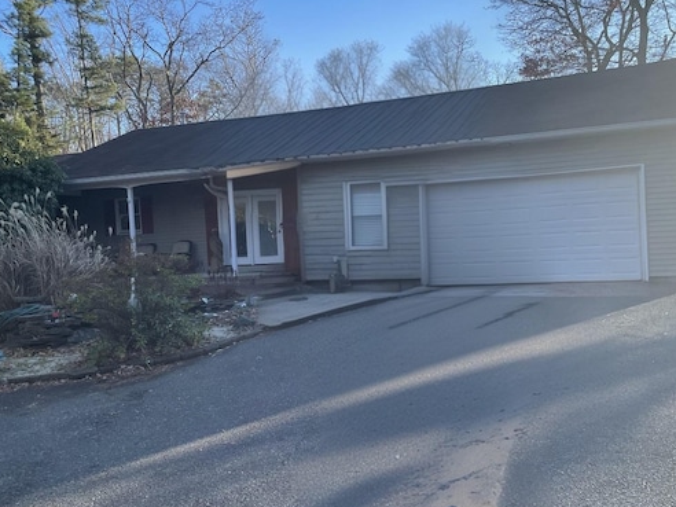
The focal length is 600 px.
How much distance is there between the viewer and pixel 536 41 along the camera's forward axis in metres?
26.1

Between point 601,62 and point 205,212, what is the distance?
62.2 feet

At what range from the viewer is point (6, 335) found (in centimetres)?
800

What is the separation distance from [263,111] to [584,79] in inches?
985

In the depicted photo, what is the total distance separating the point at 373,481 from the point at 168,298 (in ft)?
13.5

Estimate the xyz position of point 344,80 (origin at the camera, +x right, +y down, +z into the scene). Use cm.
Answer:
(44, -1257, 4297)

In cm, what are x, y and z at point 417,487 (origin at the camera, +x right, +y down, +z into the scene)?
(46, 135, 346)

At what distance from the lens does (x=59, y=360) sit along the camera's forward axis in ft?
23.3

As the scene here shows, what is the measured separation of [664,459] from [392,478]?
1645 mm

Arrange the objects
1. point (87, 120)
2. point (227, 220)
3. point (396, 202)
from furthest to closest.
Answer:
1. point (87, 120)
2. point (227, 220)
3. point (396, 202)

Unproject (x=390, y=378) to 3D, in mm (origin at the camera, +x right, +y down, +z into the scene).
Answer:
(505, 1193, 5717)

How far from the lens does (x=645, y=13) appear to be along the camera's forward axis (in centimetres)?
2359

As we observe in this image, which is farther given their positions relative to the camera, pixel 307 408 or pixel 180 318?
pixel 180 318

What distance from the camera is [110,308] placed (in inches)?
267

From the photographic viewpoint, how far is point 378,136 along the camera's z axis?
517 inches

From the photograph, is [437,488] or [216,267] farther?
[216,267]

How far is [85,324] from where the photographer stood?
26.4ft

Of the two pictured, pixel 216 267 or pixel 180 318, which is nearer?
pixel 180 318

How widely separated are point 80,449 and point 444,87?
3878 centimetres

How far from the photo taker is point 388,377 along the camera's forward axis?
578 cm

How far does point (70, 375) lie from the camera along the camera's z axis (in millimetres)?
6426

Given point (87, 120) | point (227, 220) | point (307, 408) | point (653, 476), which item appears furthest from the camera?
point (87, 120)

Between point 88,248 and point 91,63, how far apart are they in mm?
23287
